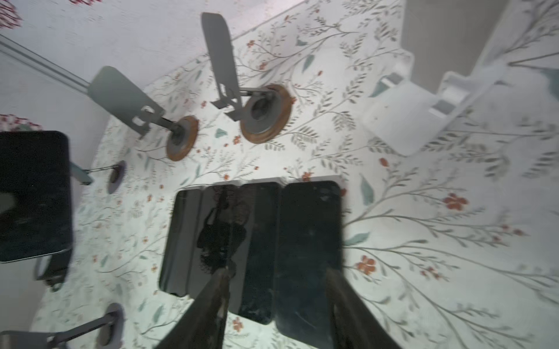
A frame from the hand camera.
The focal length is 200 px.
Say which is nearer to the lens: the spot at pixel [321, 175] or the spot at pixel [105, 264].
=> the spot at pixel [321, 175]
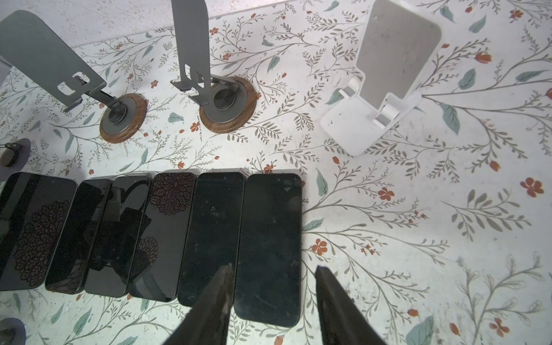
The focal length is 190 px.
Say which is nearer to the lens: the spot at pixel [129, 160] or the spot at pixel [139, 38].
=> the spot at pixel [129, 160]
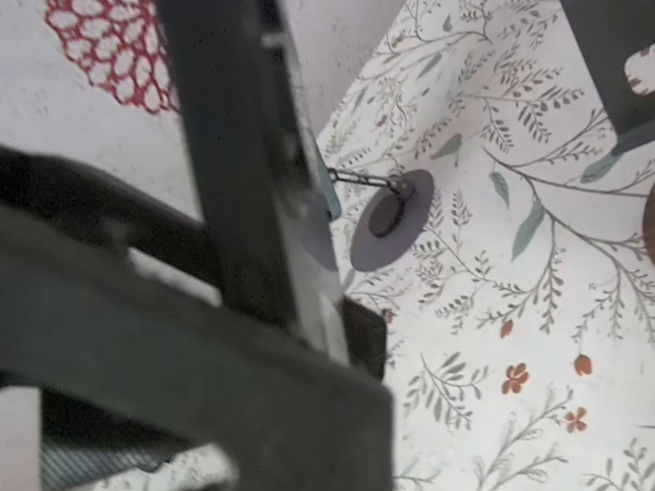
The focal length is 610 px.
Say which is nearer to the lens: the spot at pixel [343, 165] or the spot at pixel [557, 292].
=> the spot at pixel [557, 292]
